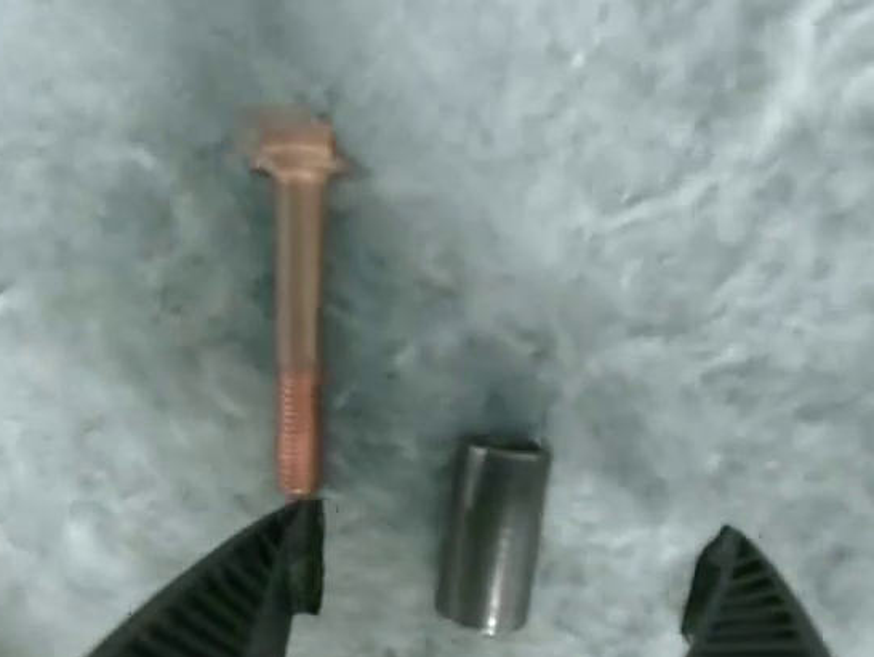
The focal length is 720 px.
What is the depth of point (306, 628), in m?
0.15
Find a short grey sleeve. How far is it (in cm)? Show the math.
Pixel: (493, 534)
Opposite edges: (477, 629), (505, 441)
Size in the image = sqrt((505 - 477)^2 + (629 - 441)^2) = 190 px
Real size ≈ 3.4 cm
Distance from the camera = focal length * real size / size in the image = 720 * 3.4 / 190 = 12.9 cm
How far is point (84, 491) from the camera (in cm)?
15.9
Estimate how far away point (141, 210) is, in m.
0.15
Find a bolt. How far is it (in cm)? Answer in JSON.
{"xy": [295, 321], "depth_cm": 13.7}
